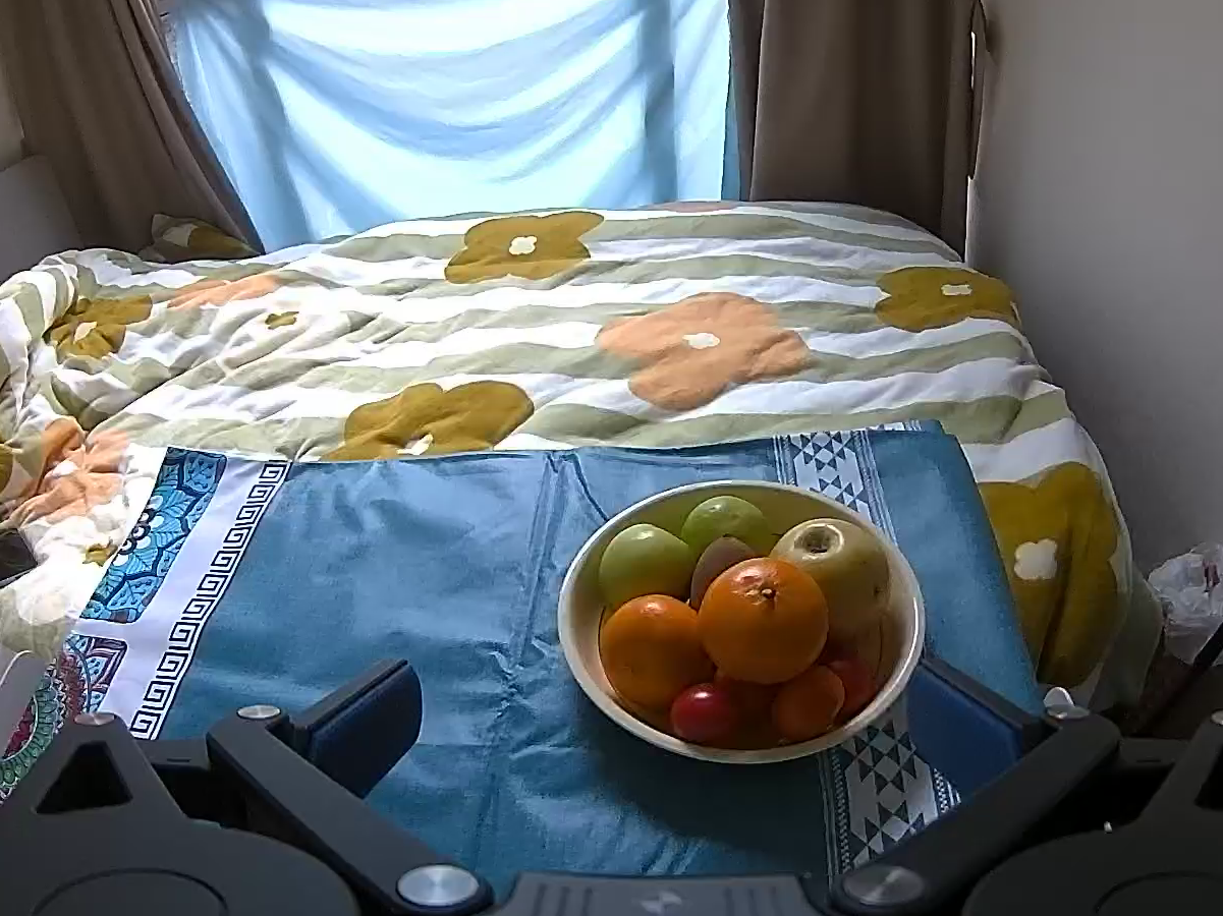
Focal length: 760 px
Seen from the camera, does reaching the dark phone at x=5, y=552 from its left put the hand between the large orange at x=763, y=616 and the dark phone at x=5, y=552?
No.
Would tapping the dark phone at x=5, y=552 from the right move it closer to the middle of the image?
No.
